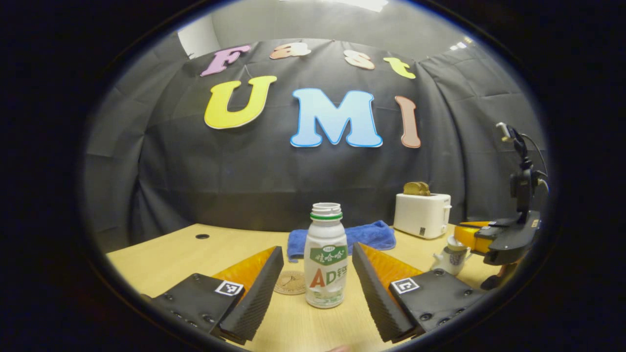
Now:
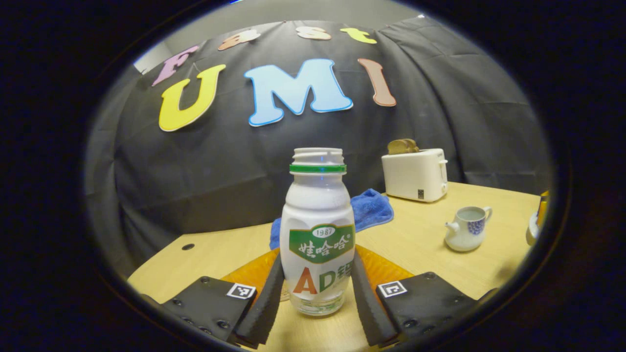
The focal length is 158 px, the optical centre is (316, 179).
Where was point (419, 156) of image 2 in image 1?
[428, 199]
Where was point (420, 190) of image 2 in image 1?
[422, 228]
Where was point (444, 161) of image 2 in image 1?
[449, 206]
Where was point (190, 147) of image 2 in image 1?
[230, 149]
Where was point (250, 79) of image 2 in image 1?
[298, 99]
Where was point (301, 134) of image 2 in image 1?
[333, 162]
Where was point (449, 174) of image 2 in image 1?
[452, 217]
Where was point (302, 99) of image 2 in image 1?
[340, 130]
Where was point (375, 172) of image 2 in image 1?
[388, 207]
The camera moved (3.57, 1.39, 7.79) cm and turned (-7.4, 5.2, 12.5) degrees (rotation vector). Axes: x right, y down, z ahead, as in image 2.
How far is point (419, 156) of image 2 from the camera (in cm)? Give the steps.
Same point in image 1: (428, 199)
Lens distortion: too large to triangulate
Depth ≈ 38.4 cm
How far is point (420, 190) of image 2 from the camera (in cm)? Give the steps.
Same point in image 1: (422, 228)
Lens distortion: too large to triangulate
Depth ≈ 40.6 cm
